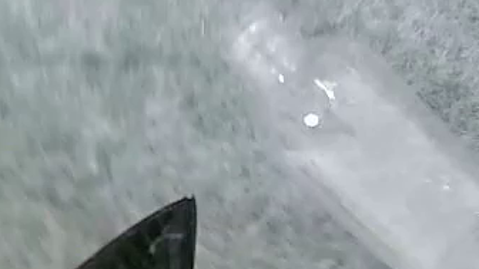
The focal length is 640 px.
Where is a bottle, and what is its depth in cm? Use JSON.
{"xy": [361, 141], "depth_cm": 21.4}
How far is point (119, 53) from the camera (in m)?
0.195
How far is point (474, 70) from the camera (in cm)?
20.8
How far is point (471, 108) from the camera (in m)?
0.213
